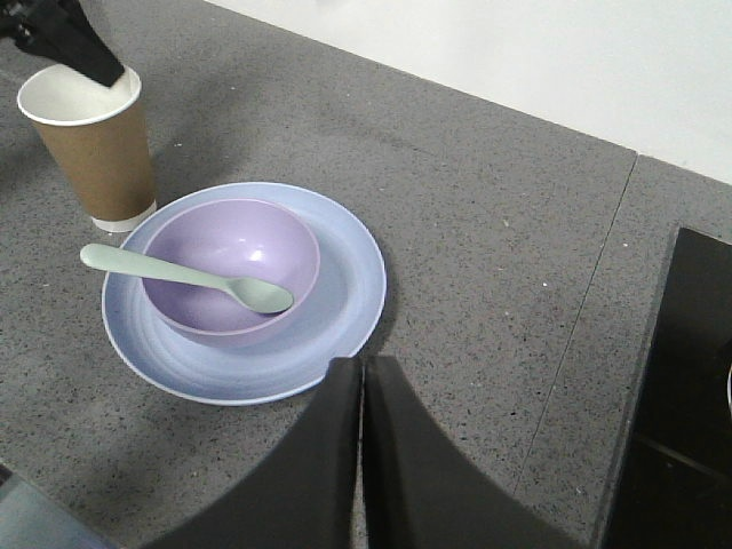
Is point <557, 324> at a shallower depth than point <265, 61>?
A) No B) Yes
B
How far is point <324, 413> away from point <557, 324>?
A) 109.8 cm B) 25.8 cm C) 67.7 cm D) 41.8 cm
D
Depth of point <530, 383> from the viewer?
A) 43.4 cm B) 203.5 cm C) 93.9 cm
A
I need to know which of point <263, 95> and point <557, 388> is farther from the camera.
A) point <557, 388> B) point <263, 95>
B
